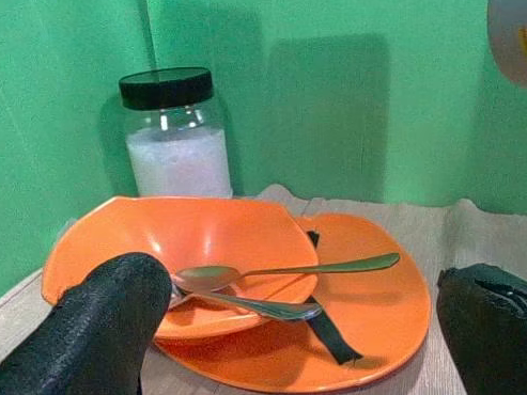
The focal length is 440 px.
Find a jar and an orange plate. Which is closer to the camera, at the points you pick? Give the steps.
Jar: at (174, 136), depth ≈ 42.8 cm
Orange plate: at (380, 309), depth ≈ 31.1 cm
Depths: 31.1 < 42.8
Closer: orange plate
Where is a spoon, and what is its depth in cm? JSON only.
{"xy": [203, 279], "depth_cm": 33.9}
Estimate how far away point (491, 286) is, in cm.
8.1
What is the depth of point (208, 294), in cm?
30.4
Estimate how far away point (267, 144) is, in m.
0.497
